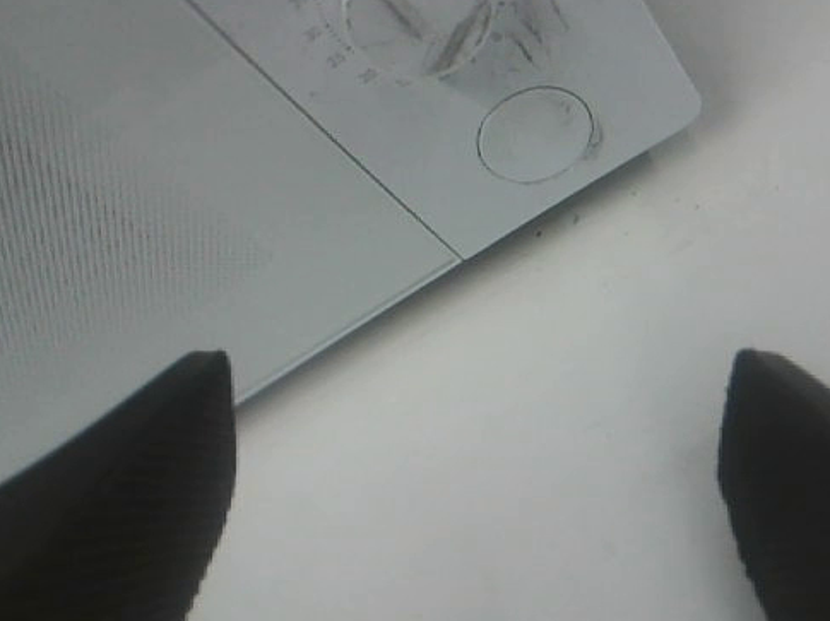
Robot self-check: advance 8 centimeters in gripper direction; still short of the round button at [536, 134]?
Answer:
Yes.
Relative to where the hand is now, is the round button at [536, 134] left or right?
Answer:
Pretty sure it's right.
